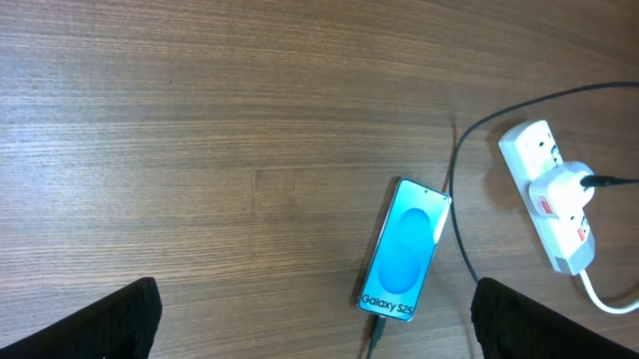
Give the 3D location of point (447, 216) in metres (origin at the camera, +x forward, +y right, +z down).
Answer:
(0.375, 0.148, 0.042)

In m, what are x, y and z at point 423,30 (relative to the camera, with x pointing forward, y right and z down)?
(0.355, 0.114, -0.166)

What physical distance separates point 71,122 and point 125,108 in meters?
0.04

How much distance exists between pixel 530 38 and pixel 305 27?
11.67 inches

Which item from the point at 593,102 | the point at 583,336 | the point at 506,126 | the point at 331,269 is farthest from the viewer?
the point at 593,102

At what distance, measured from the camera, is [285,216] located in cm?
31.5

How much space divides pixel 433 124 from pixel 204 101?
24.3 cm

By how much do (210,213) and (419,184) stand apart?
21.6 cm

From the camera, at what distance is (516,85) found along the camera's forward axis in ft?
1.31

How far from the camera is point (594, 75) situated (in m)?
0.44

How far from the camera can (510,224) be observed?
40.5 cm

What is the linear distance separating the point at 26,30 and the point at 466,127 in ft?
1.39

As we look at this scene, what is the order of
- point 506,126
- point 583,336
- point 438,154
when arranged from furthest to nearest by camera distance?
point 506,126 > point 438,154 > point 583,336

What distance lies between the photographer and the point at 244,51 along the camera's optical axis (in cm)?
29.7

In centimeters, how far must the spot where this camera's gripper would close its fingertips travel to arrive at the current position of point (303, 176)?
22.7

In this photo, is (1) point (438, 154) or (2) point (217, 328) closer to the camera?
(2) point (217, 328)

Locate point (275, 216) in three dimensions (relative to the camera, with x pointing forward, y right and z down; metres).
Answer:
(0.312, -0.043, 0.035)

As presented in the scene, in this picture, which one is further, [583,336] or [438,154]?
[438,154]

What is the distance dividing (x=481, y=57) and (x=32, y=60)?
439 mm

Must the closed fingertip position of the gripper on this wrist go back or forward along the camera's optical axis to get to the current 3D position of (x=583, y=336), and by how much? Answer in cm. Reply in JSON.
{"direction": "back", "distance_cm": 3.4}

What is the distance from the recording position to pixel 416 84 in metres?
0.35

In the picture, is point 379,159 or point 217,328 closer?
point 217,328

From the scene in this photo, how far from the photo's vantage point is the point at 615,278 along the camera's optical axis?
1.554 feet

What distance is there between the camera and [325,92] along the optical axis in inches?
12.71

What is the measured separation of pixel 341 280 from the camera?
0.34m

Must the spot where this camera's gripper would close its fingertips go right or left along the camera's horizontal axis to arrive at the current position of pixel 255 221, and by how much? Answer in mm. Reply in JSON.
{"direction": "left", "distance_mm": 60}

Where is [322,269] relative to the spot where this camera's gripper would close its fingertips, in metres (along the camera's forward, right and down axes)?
(0.234, 0.004, 0.057)
